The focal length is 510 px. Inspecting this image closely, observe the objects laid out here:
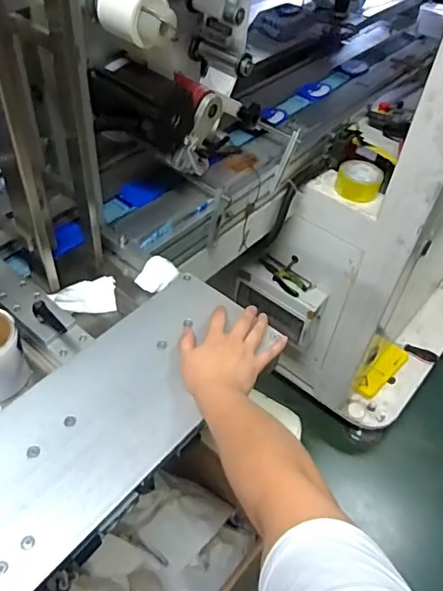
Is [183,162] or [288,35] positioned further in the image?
[288,35]

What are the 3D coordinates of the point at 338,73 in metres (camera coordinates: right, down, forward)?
(0.311, -0.587, 1.355)

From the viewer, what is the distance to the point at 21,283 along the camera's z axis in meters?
0.726

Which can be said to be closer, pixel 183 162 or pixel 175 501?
pixel 183 162

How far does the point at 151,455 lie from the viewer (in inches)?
21.85

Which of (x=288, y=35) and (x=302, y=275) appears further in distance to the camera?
(x=288, y=35)

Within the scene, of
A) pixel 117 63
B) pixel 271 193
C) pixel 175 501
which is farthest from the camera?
pixel 175 501

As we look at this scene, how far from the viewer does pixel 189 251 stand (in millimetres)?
944

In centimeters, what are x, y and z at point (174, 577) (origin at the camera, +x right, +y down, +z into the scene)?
(-10.4, 62.4, 114.0)

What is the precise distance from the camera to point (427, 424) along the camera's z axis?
2.034 metres

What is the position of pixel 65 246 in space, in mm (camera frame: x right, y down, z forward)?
(-256, -80, 839)

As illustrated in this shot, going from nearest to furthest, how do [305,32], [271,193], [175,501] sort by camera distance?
[271,193] < [175,501] < [305,32]

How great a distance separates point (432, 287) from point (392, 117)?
841mm

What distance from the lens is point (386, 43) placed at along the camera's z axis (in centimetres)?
152.8

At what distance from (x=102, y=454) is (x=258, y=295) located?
86.5 cm

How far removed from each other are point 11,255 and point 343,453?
3.840ft

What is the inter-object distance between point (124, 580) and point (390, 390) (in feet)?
3.066

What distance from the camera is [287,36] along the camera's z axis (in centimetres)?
156.0

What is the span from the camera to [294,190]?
3.762ft

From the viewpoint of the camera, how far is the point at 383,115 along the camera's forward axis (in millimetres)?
1207

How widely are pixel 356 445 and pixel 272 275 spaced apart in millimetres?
641

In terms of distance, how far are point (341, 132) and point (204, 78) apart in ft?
1.224

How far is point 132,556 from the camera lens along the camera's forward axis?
1.175 m
